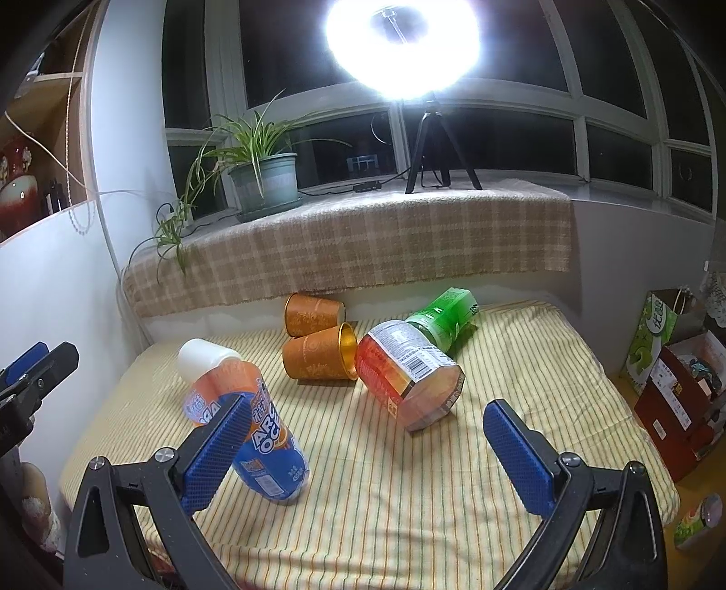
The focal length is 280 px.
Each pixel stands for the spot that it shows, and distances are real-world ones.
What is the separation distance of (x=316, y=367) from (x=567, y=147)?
1.334 meters

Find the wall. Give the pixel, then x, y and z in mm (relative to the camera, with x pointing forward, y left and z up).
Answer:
(314, 287), at (466, 87, 44)

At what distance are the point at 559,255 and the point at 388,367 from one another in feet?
1.209

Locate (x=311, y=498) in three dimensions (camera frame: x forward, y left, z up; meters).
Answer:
(0.216, 0.050, -0.174)

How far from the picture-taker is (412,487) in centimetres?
21.6

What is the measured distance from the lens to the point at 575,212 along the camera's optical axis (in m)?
0.358

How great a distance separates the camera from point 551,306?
0.424 metres

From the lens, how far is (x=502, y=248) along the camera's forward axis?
1.328 feet

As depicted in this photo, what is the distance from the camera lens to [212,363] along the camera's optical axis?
0.323 meters

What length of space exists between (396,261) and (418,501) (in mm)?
339

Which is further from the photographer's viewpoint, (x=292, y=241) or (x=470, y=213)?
(x=292, y=241)

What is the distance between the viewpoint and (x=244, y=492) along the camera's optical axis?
0.220 meters

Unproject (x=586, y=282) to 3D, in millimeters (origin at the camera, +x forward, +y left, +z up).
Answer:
(424, -438, 61)

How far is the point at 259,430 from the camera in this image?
6.86 inches

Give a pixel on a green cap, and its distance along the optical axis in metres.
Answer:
[449, 316], 0.354 metres

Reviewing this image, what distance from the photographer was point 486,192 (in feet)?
1.232

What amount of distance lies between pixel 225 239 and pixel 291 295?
0.525 ft

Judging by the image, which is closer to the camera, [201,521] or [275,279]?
[201,521]

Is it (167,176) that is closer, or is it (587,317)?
(587,317)
